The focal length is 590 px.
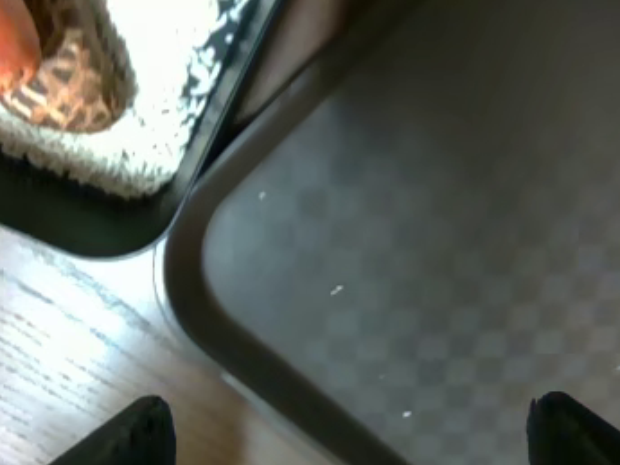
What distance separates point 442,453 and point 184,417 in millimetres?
116

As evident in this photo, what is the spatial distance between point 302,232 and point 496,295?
84 millimetres

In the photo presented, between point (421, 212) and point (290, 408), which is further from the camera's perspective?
point (290, 408)

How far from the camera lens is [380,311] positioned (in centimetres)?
23.8

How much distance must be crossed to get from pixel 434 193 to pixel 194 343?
0.371 ft

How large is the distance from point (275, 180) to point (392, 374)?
0.320 feet

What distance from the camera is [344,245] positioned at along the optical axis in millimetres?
228

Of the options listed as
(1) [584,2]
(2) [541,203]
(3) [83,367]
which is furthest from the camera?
(3) [83,367]

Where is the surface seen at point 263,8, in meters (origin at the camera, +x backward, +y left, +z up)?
(-0.196, 0.015, 0.076)

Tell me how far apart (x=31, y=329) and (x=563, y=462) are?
0.21m

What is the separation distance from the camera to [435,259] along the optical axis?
0.23 metres

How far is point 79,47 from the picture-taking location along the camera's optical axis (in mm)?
178

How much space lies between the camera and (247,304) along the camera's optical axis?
236 mm

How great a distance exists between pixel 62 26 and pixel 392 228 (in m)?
0.13

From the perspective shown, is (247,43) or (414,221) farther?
(414,221)

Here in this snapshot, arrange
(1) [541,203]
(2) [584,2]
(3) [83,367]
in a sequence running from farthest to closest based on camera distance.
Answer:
(3) [83,367]
(1) [541,203]
(2) [584,2]

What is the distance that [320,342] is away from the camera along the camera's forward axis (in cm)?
24.2

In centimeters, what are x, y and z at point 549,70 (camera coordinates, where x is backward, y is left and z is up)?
(-20.6, -8.7, 5.9)

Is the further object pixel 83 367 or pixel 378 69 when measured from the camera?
pixel 83 367

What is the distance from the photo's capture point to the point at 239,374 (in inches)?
9.68

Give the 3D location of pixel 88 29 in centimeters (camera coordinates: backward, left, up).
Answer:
(-18.1, 6.7, 6.2)

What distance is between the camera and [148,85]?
0.664 ft

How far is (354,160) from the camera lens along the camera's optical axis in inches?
8.52
